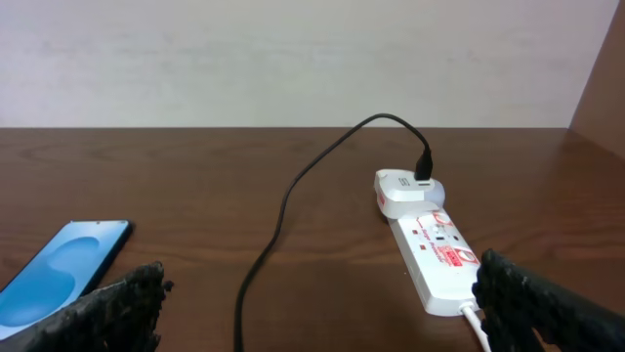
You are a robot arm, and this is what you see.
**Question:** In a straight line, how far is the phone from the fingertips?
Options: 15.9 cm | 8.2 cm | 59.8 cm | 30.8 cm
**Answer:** 30.8 cm

